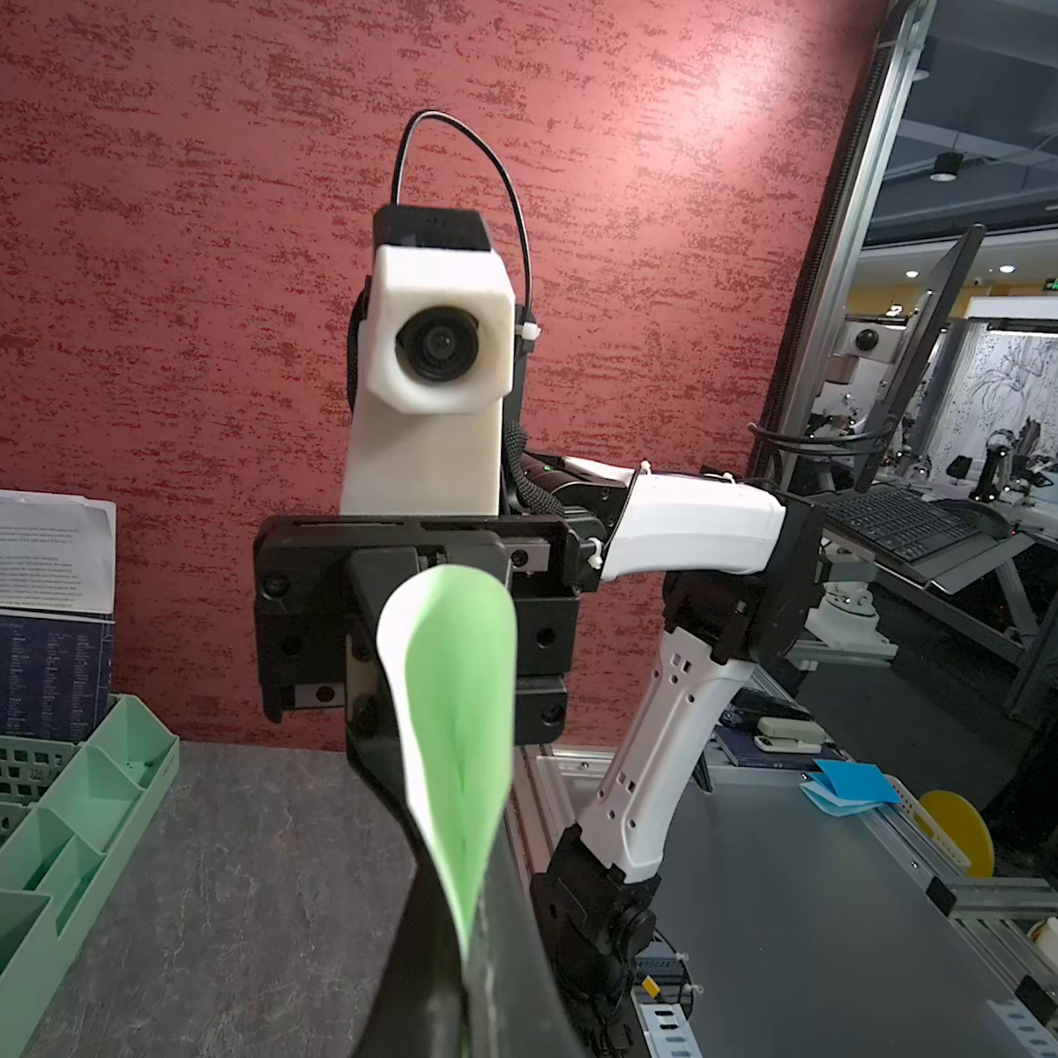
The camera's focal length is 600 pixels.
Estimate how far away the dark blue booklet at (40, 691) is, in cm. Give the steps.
Physical size ≈ 12.9 cm
Opposite edges: (37, 737), (46, 611)
Size in the image = √((46 - 37)² + (737 - 611)²) = 126 px
Distance from the camera = focal length × physical size / size in the image = 600 × 12.9 / 126 = 61.4 cm
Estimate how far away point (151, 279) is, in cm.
62.5
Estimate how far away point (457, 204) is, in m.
0.637
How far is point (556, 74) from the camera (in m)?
0.609
